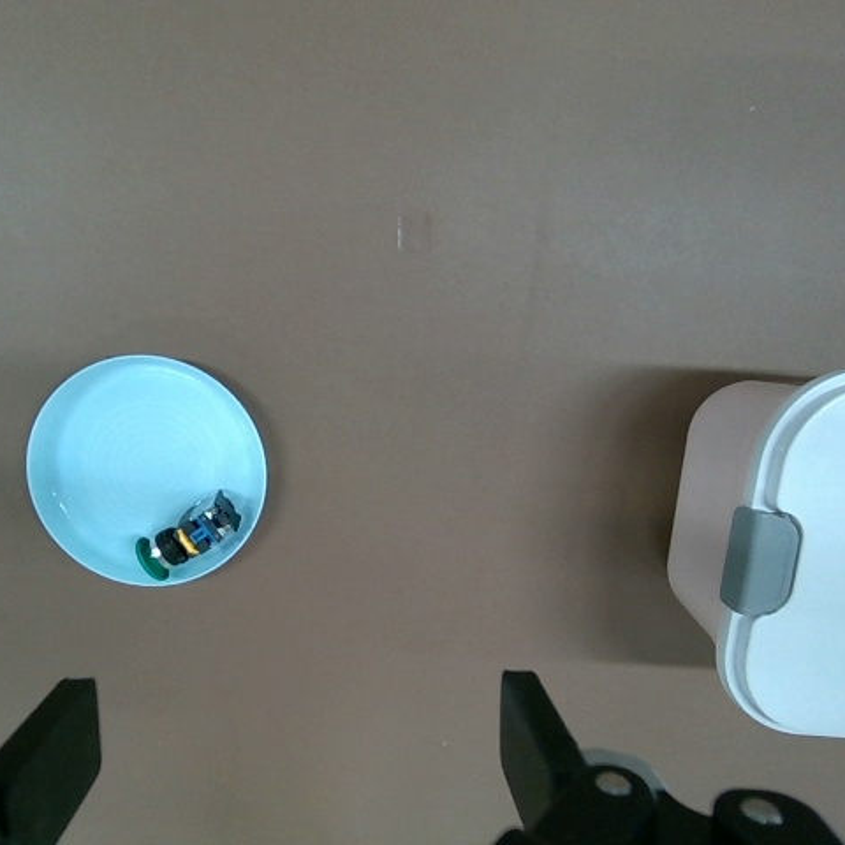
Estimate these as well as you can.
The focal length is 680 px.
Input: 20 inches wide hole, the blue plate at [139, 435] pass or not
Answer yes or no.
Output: Yes
